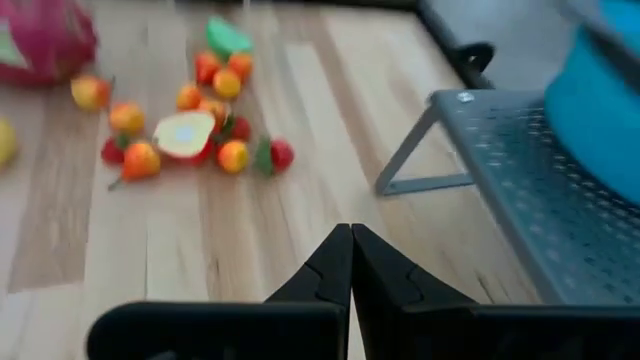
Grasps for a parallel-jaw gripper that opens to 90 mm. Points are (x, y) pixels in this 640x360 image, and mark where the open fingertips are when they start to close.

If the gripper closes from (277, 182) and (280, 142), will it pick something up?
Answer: Yes

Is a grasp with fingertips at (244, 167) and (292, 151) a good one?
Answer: No

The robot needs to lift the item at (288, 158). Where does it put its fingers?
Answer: [[269, 188], [273, 135]]

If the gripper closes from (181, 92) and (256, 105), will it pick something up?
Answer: No

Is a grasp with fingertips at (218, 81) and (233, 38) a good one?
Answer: No

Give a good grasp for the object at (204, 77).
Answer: [[192, 61], [261, 74]]

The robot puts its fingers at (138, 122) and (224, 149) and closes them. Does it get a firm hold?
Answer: No

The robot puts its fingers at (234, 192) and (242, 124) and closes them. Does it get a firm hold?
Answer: No

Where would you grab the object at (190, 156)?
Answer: [[165, 106], [199, 169]]

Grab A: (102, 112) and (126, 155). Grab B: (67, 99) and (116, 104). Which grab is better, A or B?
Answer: B

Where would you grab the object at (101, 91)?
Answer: [[68, 99], [118, 100]]

